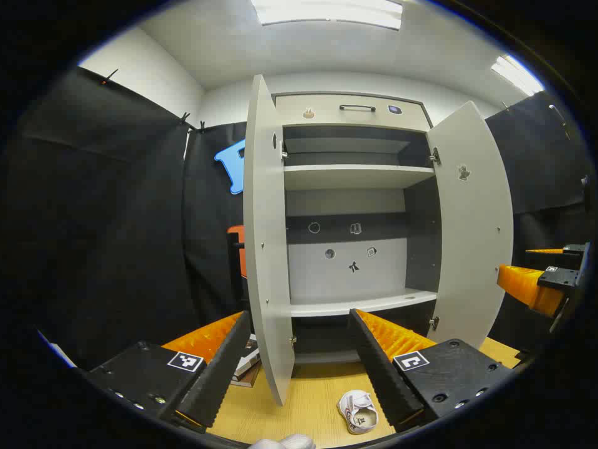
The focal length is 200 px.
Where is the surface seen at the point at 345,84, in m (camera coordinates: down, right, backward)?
(-1.656, 0.465, -1.546)

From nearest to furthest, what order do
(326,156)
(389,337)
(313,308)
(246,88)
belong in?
(389,337)
(313,308)
(326,156)
(246,88)

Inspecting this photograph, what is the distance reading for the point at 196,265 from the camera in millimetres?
934

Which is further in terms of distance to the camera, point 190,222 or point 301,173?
point 190,222

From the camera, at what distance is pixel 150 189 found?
70.7cm

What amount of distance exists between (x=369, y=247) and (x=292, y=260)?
27.3 centimetres

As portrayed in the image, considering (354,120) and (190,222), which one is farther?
(190,222)

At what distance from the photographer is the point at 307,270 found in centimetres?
65.8

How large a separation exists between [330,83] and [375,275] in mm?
2065

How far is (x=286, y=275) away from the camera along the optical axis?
1.398ft

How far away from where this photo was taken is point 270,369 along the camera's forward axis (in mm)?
217

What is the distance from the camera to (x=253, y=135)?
23.2 centimetres

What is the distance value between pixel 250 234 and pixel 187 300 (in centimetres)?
89.3

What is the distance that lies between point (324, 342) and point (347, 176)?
1.945 feet

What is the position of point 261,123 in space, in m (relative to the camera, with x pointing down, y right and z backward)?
(-0.177, -0.058, -0.268)

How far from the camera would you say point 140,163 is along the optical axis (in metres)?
0.636

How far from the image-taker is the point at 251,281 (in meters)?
0.223

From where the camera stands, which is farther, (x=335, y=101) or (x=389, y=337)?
(x=335, y=101)

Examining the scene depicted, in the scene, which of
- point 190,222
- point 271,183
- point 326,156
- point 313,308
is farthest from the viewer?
point 190,222

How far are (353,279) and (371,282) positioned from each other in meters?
0.072

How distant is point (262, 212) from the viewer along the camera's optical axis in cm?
26.4

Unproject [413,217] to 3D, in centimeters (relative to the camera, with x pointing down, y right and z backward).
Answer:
(-2.9, 39.1, -60.3)

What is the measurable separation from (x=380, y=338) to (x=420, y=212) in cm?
58.9
